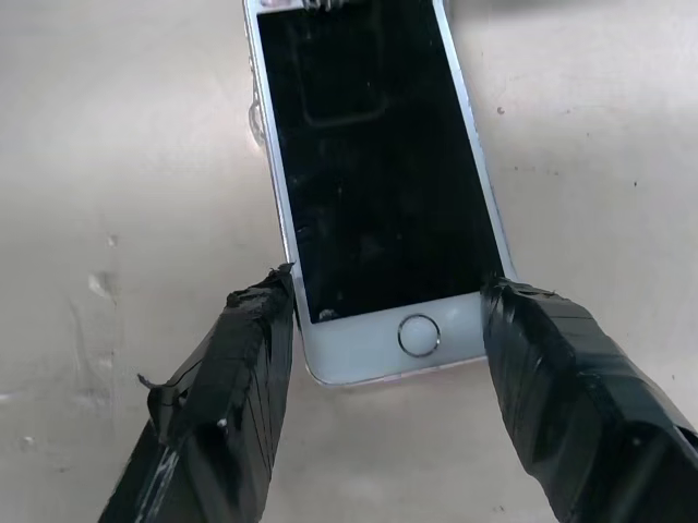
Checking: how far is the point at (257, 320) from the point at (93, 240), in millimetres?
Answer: 74
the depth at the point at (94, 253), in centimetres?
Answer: 12.1
